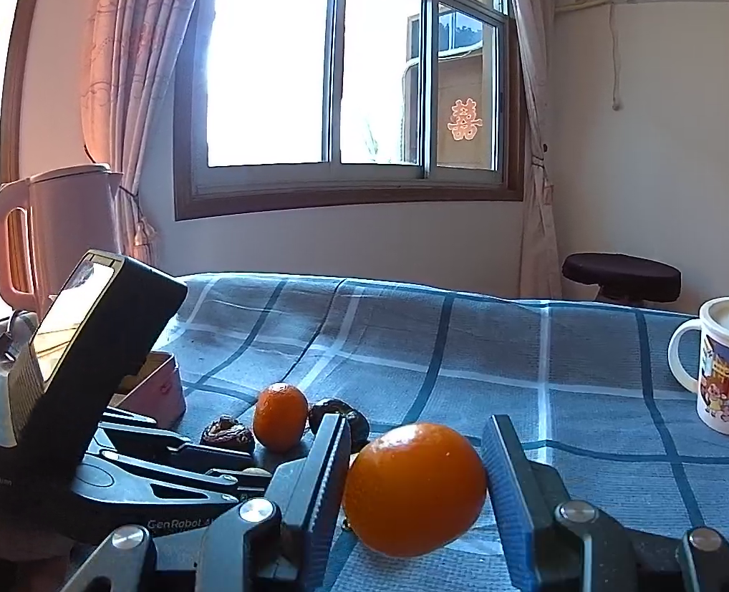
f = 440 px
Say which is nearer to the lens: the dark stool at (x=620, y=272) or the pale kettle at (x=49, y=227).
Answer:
the pale kettle
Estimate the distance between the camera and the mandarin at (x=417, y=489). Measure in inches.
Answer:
3.8 inches
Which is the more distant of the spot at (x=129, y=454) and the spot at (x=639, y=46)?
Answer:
the spot at (x=639, y=46)
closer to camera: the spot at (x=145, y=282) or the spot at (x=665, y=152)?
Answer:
the spot at (x=145, y=282)
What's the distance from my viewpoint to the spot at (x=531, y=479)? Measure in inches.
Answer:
3.3 inches
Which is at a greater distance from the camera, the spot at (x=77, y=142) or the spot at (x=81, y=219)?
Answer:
the spot at (x=77, y=142)
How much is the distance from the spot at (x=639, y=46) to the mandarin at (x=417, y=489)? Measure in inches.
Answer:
105.9 inches
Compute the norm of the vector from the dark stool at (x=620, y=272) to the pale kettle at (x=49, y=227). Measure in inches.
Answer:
78.7 inches
